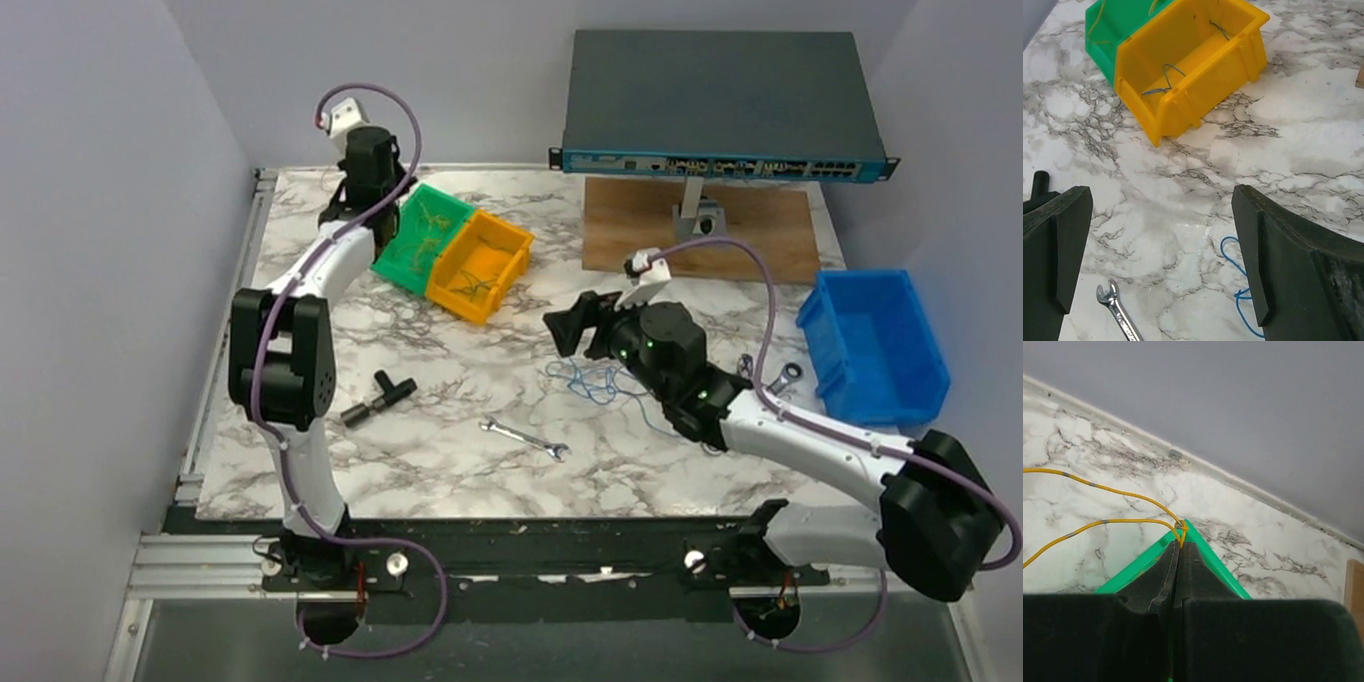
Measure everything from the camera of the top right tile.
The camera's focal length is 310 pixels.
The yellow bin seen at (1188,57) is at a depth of 43 cm.
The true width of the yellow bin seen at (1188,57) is 13 cm.
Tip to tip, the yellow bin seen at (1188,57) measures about 19 cm.
